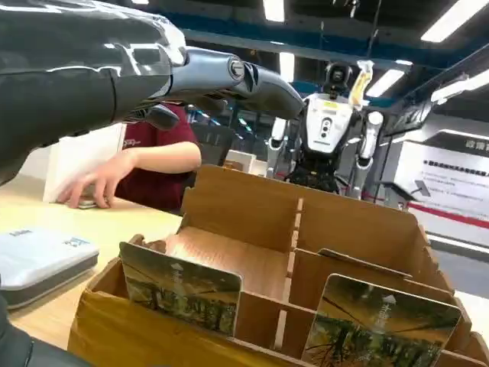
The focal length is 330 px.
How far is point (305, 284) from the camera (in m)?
0.217
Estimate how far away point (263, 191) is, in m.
0.286
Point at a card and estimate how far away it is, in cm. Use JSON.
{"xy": [381, 326], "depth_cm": 13.7}
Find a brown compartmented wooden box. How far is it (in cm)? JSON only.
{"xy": [260, 222], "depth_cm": 28.9}
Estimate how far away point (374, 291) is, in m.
0.131
